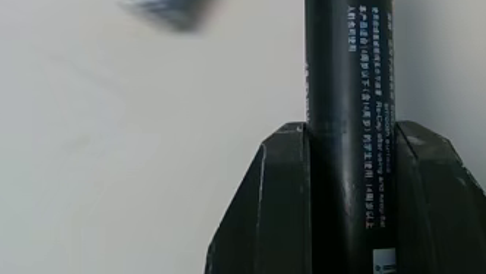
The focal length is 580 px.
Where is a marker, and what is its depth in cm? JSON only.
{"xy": [350, 62], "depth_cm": 10.8}
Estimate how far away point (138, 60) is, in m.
0.184
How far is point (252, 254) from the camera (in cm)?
8.5
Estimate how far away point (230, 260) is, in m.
0.085
